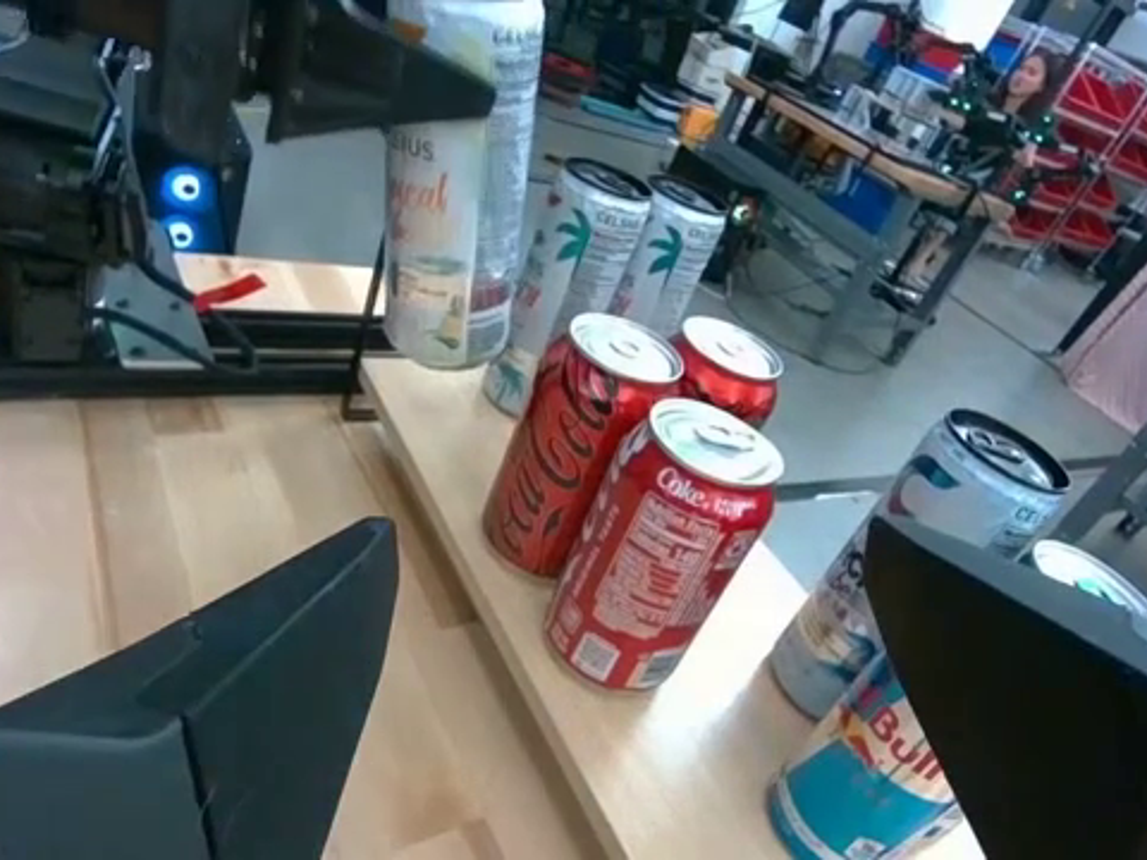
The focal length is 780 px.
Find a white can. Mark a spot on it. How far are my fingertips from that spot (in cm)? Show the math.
Where the fingertips would meet: pixel (650, 555), depth ≈ 10.9 cm
White can: pixel (455, 166), depth ≈ 29.7 cm
Forward = object depth - fingertip depth = 29.7 - 10.9 = 18.8 cm
Right of the fingertips ≈ -5.6 cm
Down from the fingertips ≈ -11.7 cm
Total distance = sqrt(forward^2 + right^2 + down^2) = sqrt(18.8^2 + (-5.6)^2 + (-11.7)^2) = 22.8 cm
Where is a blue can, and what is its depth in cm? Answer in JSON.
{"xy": [859, 799], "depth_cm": 28.5}
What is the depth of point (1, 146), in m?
0.352
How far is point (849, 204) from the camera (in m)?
3.392
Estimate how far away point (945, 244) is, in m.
3.336
